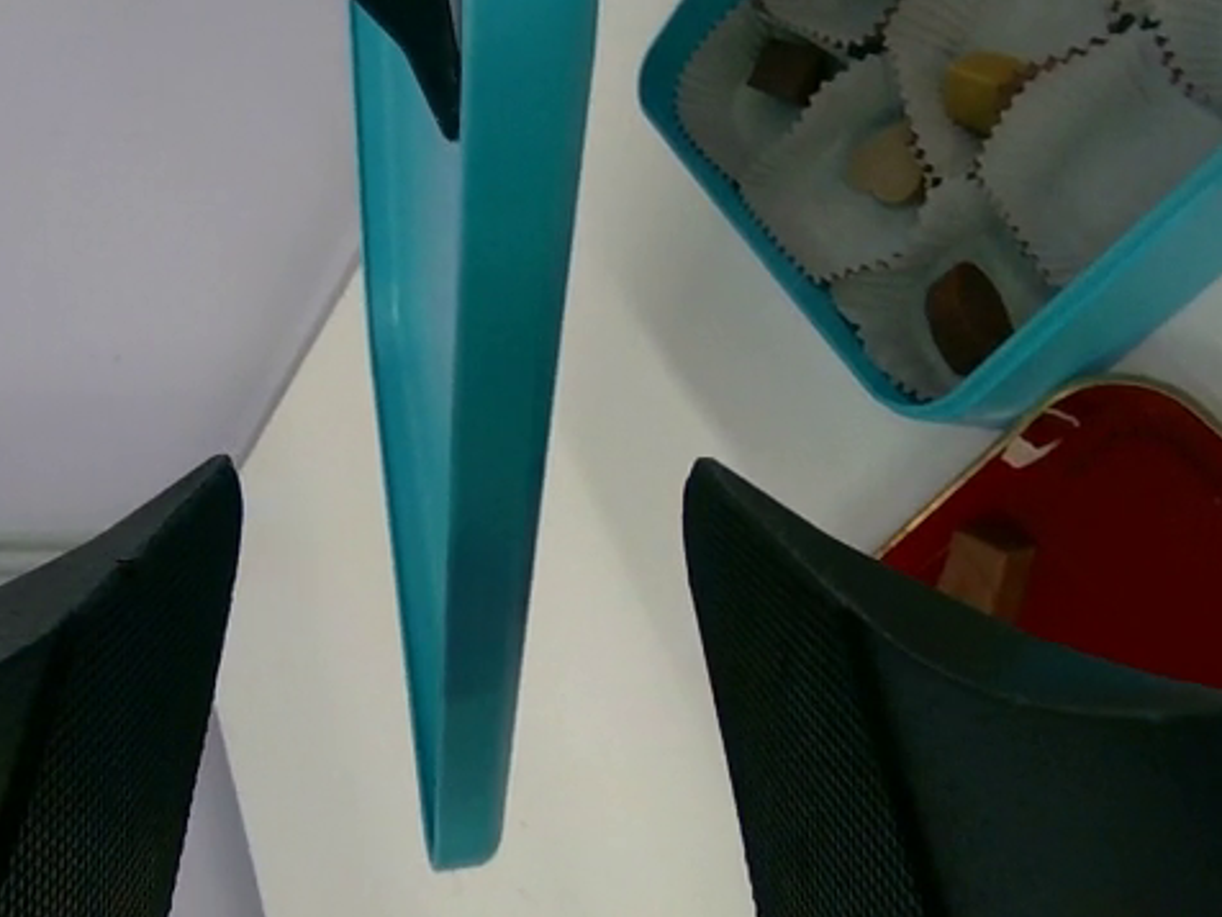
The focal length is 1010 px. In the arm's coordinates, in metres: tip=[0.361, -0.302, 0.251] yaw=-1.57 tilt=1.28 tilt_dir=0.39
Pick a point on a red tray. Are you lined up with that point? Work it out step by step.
Red tray: at (1169, 540)
Where the gripper would land, going straight down: (1090, 525)
Gap right in the picture ~ 0.020 m
Gap up in the picture ~ -0.005 m
Picture right, in the arm's axes = (cos(yaw), sin(yaw)) = (cos(-1.57), sin(-1.57)) = (0.001, -1.000)
Picture up, in the arm's axes = (-sin(yaw), cos(yaw)) = (1.000, 0.001)
Move = gap right * picture right + gap up * picture up = 0.020 * (0.001, -1.000) + (-0.005) * (1.000, 0.001) = (-0.005, -0.020) m
Target = tip + move = (0.361, -0.302) + (-0.005, -0.020) = (0.356, -0.322) m
Length of the move = sqrt((-0.005)**2 + (-0.020)**2) = 0.021 m
Lined up (within 0.02 m)? 0.021 >= 0.02, so no
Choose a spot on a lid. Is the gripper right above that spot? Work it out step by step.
Lid: at (468, 219)
Where the gripper would land, going straight down: (1090, 525)
Gap right in the picture ~ 0.045 m, ignoring height (the point only appears left of the landing spot because of the viewpoint)
Gap up in the picture ~ 0.021 m
Picture right, in the arm's axes = (cos(yaw), sin(yaw)) = (cos(-1.57), sin(-1.57)) = (0.001, -1.000)
Picture up, in the arm's axes = (-sin(yaw), cos(yaw)) = (1.000, 0.001)
Move = gap right * picture right + gap up * picture up = 0.045 * (0.001, -1.000) + 0.021 * (1.000, 0.001) = (0.021, -0.045) m
Target = tip + move = (0.361, -0.302) + (0.021, -0.045) = (0.382, -0.347) m
Length of the move = sqrt(0.021**2 + (-0.045)**2) = 0.050 m
Lined up (within 0.02 m)? 0.050 >= 0.02, so no
